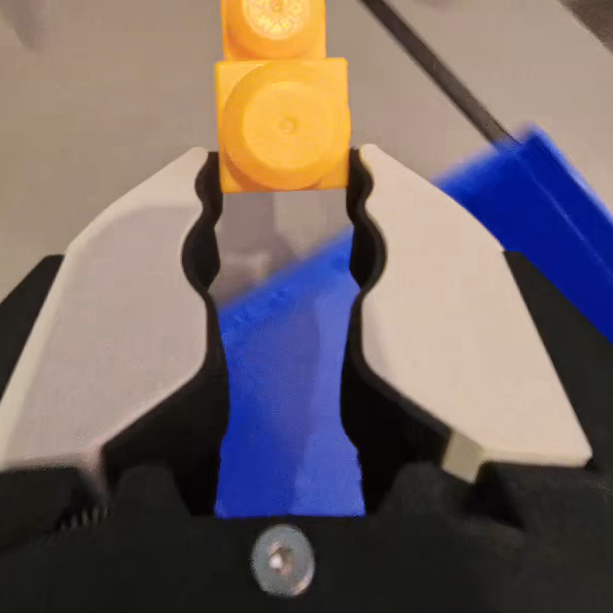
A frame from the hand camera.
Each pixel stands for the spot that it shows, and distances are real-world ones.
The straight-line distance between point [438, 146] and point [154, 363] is sixteen inches.
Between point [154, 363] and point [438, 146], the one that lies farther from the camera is point [438, 146].
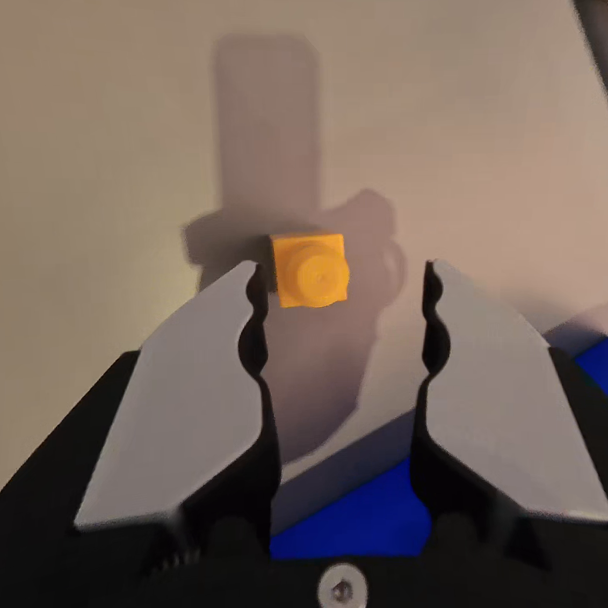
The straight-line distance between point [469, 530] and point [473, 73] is nine inches.
